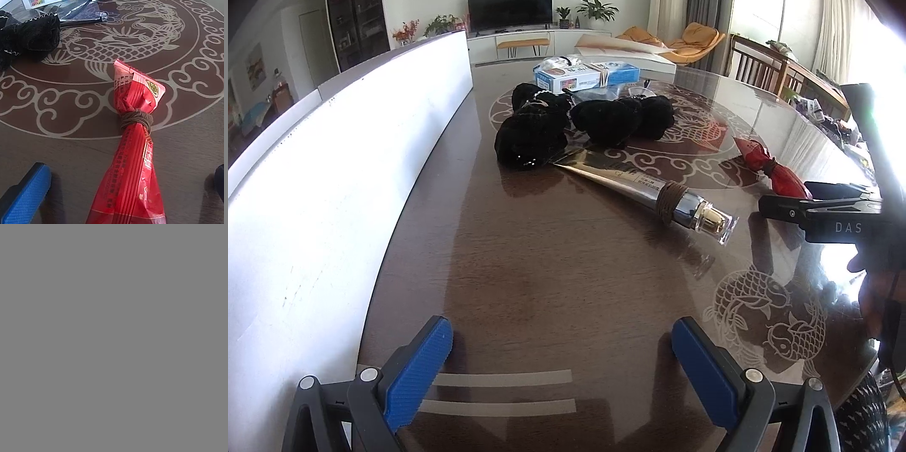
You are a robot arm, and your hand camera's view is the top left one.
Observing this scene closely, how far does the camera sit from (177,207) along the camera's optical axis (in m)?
0.098

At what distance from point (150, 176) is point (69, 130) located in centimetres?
6.9

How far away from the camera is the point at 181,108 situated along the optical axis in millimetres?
137

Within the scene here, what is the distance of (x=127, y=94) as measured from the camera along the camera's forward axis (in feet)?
0.379

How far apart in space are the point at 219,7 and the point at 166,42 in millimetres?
155

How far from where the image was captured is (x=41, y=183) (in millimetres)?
101

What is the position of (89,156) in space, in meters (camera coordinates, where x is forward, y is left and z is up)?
(0.122, 0.015, -0.029)

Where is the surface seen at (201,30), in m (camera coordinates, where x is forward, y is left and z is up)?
(0.197, -0.104, 0.097)

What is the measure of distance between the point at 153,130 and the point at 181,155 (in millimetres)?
26

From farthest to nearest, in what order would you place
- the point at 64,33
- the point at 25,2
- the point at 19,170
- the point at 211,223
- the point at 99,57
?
the point at 25,2 → the point at 64,33 → the point at 99,57 → the point at 19,170 → the point at 211,223

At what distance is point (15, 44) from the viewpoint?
162 millimetres

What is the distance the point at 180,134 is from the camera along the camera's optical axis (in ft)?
0.412

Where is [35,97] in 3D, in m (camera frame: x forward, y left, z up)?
(0.155, 0.064, 0.012)

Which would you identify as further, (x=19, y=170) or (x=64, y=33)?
(x=64, y=33)

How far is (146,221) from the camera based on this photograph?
7.7 centimetres

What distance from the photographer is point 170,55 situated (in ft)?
0.563

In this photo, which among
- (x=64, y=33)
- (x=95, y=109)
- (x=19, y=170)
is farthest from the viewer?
(x=64, y=33)

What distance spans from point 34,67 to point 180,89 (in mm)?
137

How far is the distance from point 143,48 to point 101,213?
0.152 metres

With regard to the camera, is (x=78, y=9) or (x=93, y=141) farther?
(x=78, y=9)

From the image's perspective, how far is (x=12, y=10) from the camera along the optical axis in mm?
283

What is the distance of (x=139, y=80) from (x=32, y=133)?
86 millimetres

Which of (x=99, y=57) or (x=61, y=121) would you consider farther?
(x=99, y=57)
